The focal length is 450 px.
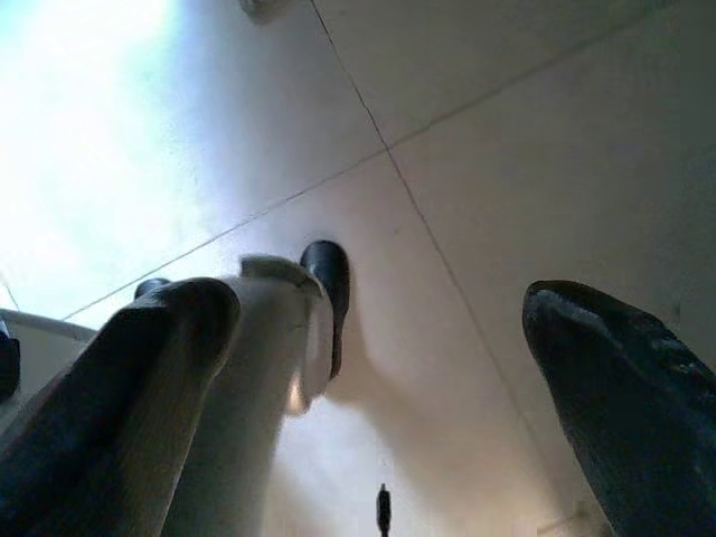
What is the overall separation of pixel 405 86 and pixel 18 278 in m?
0.606

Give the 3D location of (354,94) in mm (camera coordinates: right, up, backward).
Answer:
(-4, 224, -593)

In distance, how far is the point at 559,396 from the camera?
0.087 m

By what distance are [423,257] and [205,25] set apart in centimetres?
42.3

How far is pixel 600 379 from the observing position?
0.239ft

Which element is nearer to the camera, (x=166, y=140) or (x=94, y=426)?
(x=94, y=426)

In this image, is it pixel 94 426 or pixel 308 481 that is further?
pixel 308 481

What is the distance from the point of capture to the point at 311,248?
609mm

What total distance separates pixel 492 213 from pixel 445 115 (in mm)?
142

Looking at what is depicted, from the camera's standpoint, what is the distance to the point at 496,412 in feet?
2.092

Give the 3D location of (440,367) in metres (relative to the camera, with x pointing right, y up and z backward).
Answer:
(0.115, -0.142, -0.631)

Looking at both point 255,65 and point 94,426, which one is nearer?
point 94,426

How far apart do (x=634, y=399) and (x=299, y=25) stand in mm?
630

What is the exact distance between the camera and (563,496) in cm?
65.6

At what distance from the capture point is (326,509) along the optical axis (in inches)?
26.32

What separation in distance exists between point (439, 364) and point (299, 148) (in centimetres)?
35.1

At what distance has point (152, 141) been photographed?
0.615 meters

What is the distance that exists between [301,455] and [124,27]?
2.106ft

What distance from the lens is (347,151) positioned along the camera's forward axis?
0.600 metres

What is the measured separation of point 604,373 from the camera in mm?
71

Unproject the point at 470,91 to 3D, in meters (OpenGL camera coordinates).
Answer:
(0.147, 0.227, -0.588)
